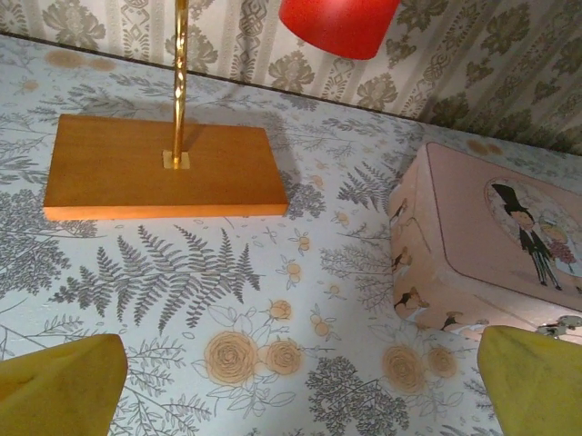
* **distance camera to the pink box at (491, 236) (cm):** 31.1
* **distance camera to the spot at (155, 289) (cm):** 28.4
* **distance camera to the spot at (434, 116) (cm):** 60.5
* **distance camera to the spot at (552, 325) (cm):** 29.7
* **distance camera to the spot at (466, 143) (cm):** 58.9
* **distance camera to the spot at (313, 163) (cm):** 44.1
